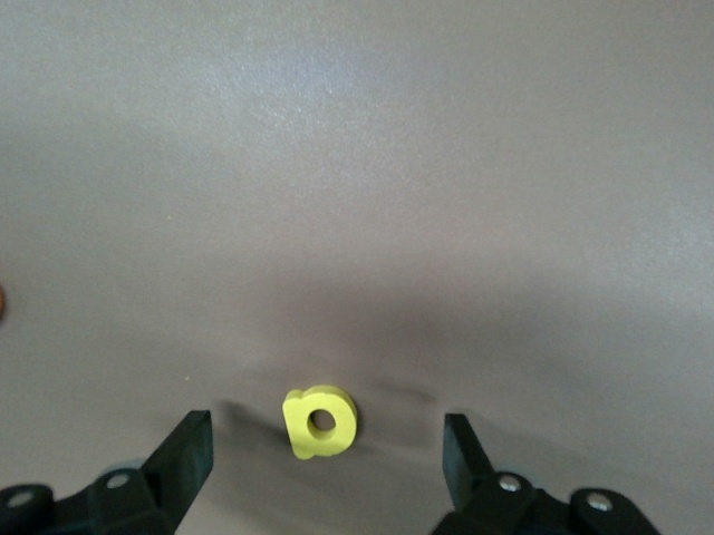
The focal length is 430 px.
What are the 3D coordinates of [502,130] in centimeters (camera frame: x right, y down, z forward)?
(4.8, -4.6, 14.4)

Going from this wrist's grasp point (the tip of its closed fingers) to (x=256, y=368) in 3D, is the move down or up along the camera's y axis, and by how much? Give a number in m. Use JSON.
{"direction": "up", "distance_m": 0.023}

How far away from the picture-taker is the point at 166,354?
0.162 m

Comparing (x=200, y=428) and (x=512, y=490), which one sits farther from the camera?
(x=200, y=428)

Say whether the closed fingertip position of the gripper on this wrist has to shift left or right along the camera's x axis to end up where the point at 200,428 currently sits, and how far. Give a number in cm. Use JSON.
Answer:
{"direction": "left", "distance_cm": 4.1}

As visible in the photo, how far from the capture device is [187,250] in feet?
0.511

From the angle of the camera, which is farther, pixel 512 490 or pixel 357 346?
pixel 357 346

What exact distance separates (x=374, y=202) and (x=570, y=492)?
130 millimetres

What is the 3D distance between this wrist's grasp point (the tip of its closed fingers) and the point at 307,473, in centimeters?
2.1

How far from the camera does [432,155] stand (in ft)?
0.481

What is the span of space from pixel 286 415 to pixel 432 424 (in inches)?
2.11

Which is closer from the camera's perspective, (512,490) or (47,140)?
(512,490)

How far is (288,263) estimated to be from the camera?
15.4 centimetres

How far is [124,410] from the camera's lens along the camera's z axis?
16.6 cm

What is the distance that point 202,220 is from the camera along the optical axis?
154 mm

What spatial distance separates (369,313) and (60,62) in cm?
14.0

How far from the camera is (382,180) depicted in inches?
5.85

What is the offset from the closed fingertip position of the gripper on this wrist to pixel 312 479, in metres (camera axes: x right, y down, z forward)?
(-0.007, 0.021, 0.001)

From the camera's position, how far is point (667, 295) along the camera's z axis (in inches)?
5.82

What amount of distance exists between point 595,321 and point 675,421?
0.157 ft

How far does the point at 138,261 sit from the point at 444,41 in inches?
5.19

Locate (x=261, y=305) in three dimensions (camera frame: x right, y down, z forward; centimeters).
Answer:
(-3.6, 1.3, 15.7)

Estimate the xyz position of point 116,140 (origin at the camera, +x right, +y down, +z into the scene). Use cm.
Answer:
(-8.7, -4.6, 15.2)

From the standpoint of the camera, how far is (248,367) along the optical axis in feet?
0.526

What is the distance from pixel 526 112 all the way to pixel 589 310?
0.072m
